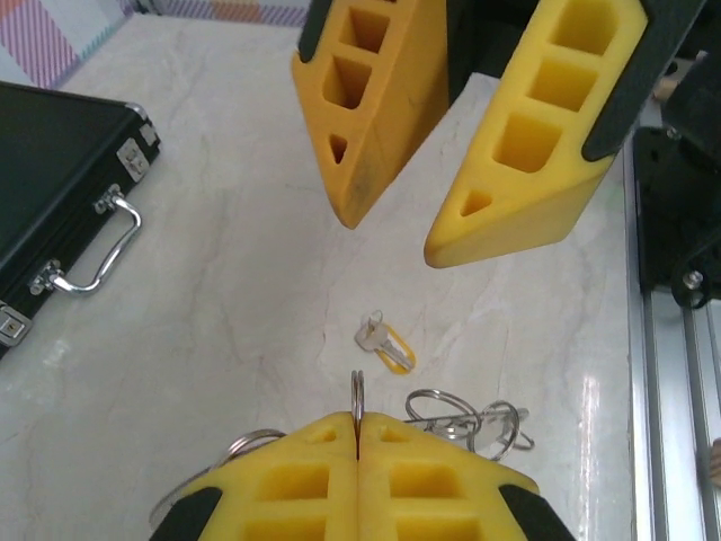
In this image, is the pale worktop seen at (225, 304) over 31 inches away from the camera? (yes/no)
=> No
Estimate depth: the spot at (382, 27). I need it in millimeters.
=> ~98 millimeters
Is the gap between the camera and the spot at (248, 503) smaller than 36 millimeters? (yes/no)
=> No
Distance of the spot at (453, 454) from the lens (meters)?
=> ~0.07 meters
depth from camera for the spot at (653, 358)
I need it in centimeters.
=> ~34 centimeters
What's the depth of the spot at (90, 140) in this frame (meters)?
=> ~0.43 meters
